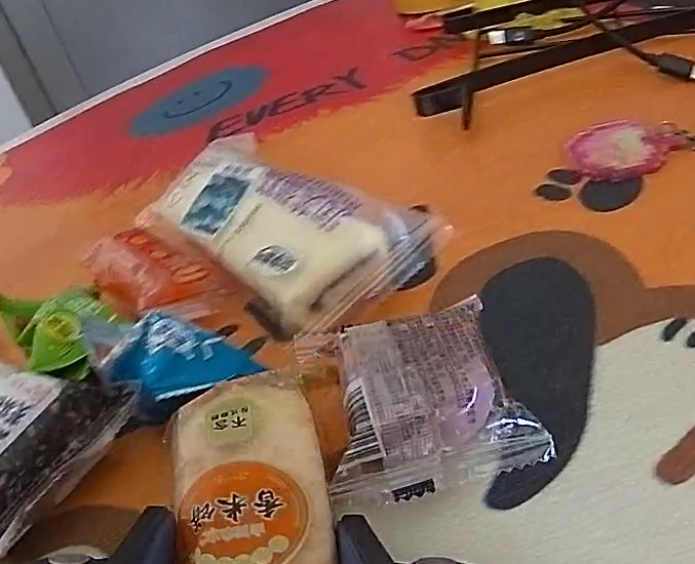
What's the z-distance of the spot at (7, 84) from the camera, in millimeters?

From where the picture was taken, the spot at (7, 84) is about 1796 mm away.

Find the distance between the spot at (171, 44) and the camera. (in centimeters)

Relative to the camera, the spot at (171, 44) sits at a depth of 192.4 cm.

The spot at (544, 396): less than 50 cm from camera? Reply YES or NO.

YES.

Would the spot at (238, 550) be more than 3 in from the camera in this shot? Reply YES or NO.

YES.

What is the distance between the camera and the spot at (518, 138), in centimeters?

The depth of the spot at (518, 138) is 31.1 cm.

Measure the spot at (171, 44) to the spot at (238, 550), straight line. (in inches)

The real-world distance between the spot at (171, 44) and the spot at (238, 550) is approximately 77.7 in.

